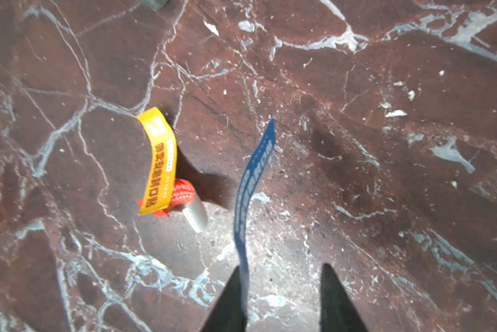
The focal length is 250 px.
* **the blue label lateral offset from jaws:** 1.5 centimetres to the left
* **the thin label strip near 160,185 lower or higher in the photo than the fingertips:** higher
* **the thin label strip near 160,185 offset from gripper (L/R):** 8.4 centimetres to the left
